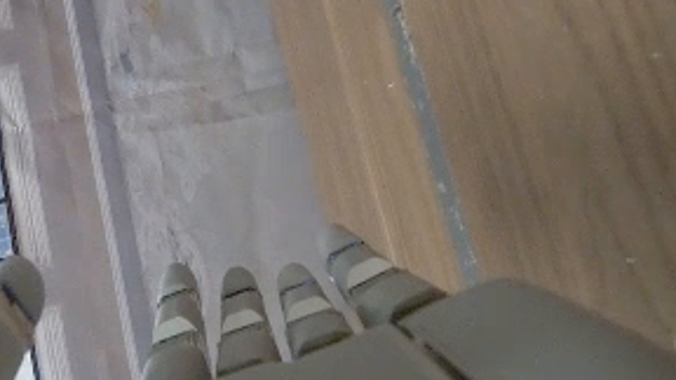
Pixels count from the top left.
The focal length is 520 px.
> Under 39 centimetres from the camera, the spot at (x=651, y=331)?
Yes.
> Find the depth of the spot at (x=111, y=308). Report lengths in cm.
The distance between the lens and the spot at (x=111, y=308) is 45.7 centimetres.
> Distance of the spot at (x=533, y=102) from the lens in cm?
Measured from the camera, the spot at (x=533, y=102) is 20.6 centimetres away.
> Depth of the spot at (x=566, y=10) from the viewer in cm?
In camera coordinates, the spot at (x=566, y=10) has a depth of 18.4 centimetres.
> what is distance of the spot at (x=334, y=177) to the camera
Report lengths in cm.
The spot at (x=334, y=177) has a depth from the camera of 45.8 centimetres.
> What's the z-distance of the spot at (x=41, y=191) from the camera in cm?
The distance between the lens and the spot at (x=41, y=191) is 45.9 centimetres.
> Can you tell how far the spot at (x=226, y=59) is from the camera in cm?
The range from the camera to the spot at (x=226, y=59) is 53.5 centimetres.
